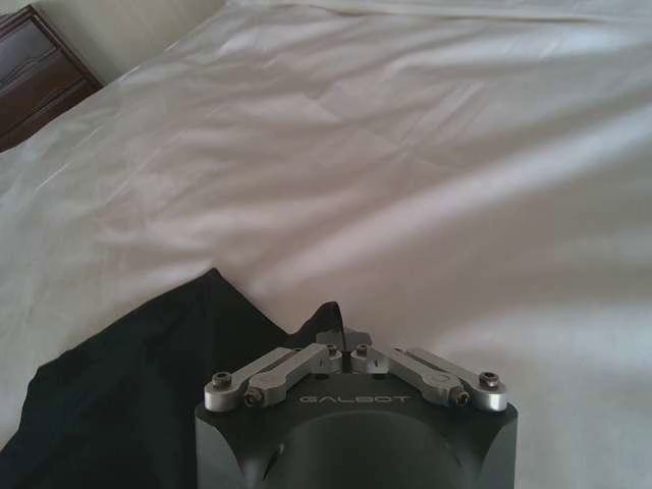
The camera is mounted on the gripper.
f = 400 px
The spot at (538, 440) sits one hundred eighty-one millimetres from the camera.
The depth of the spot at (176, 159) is five hundred fifty-six millimetres.
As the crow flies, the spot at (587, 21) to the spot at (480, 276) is two hundred eighty-two millimetres.
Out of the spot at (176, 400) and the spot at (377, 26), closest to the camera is the spot at (176, 400).
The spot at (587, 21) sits three hundred fifty-seven millimetres from the camera.
